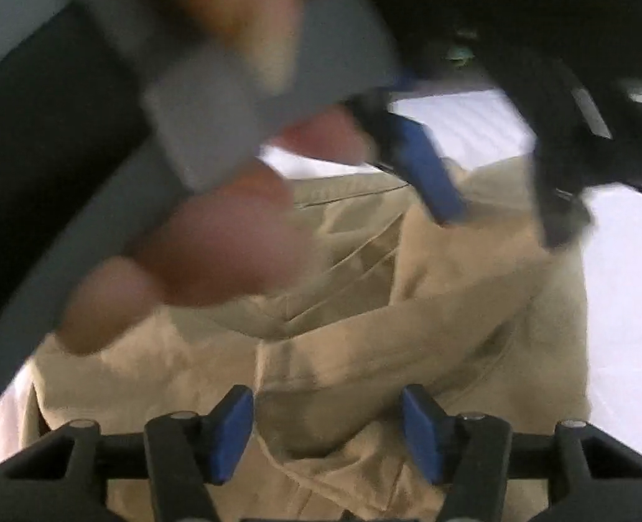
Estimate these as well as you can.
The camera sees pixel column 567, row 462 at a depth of 70 mm.
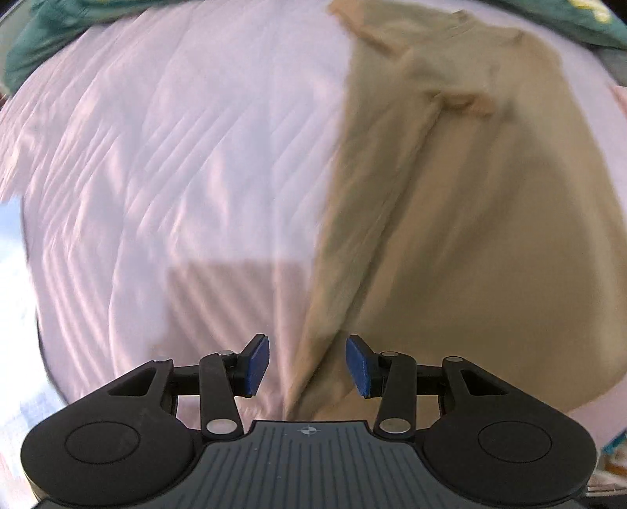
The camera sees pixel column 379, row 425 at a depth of 57 mm.
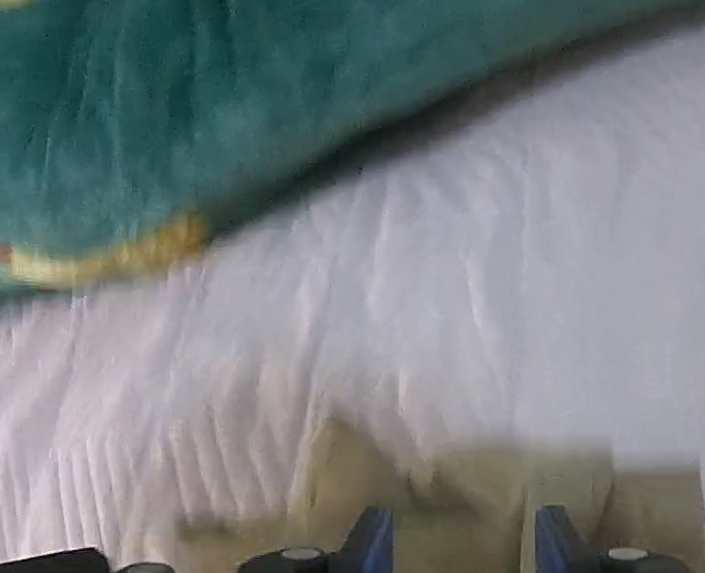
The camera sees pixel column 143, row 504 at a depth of 426 mm.
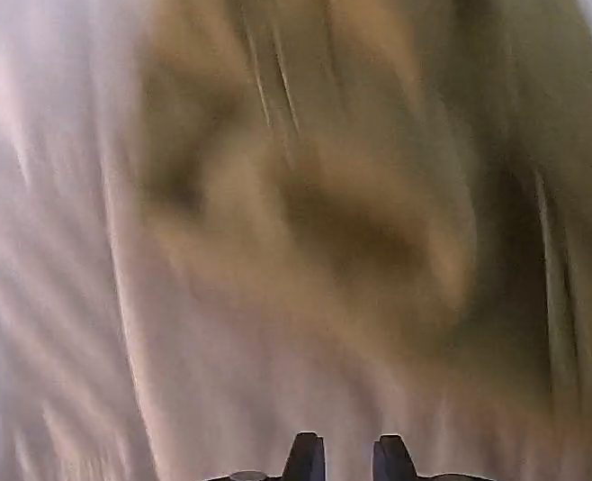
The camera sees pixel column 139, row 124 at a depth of 286 mm.
